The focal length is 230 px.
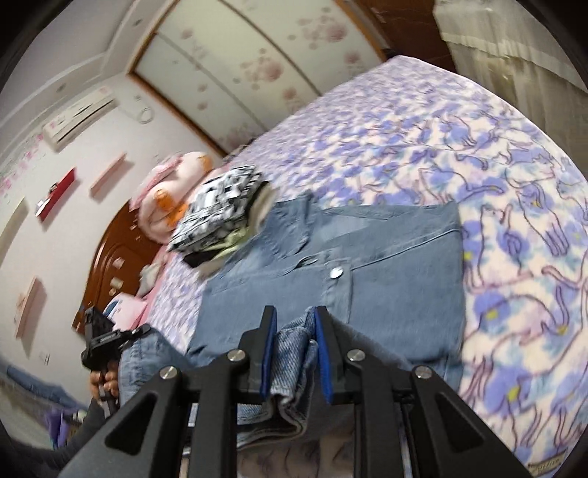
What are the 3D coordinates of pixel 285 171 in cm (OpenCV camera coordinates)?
(-3.0, -27.6, 72.6)

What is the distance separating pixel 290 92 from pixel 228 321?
210.1cm

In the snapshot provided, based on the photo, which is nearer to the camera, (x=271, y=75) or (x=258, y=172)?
(x=258, y=172)

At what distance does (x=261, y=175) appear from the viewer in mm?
636

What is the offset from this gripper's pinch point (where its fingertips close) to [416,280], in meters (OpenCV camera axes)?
(0.141, -0.005, 0.103)

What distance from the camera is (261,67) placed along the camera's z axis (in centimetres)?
154.4

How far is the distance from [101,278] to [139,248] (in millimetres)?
398

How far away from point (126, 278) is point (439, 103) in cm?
191.6

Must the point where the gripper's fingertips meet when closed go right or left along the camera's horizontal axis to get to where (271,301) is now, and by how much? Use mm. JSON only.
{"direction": "left", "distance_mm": 43}

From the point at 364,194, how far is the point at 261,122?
7.026 feet

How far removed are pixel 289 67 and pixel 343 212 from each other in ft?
6.399

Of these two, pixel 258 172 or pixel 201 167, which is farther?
pixel 201 167

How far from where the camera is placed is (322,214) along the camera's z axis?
435 mm

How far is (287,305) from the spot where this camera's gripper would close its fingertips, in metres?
0.245

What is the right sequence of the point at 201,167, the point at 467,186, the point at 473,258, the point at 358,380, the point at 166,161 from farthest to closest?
the point at 201,167
the point at 166,161
the point at 467,186
the point at 473,258
the point at 358,380

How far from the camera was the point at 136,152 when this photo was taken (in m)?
1.594

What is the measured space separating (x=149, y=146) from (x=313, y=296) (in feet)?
7.580

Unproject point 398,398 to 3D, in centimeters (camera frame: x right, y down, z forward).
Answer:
(3.6, 5.1, 6.1)

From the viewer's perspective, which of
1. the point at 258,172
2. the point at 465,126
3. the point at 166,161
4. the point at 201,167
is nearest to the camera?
the point at 465,126

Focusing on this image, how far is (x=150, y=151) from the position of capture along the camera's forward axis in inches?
67.66

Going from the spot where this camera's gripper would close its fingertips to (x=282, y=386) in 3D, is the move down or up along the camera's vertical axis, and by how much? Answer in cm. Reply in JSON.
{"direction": "down", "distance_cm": 1.8}

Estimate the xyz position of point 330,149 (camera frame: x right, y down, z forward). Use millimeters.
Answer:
(105, -301, 599)

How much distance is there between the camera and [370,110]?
0.595m

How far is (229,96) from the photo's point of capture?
183.8 centimetres

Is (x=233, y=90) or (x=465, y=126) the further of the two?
(x=233, y=90)

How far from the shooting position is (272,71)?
5.149 ft

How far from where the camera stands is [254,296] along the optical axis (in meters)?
0.436
